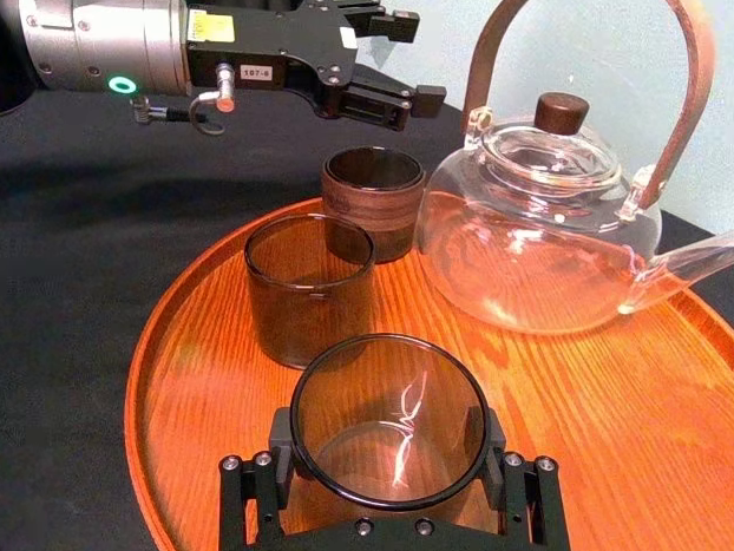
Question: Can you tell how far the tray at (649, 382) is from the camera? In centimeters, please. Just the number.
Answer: 24.8

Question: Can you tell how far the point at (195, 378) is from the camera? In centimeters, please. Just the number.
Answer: 23.8

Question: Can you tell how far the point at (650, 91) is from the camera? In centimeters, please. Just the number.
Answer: 40.5

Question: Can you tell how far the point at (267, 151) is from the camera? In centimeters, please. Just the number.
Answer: 48.0

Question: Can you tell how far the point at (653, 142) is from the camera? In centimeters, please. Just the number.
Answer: 41.6

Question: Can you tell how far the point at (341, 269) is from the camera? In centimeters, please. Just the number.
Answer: 28.0

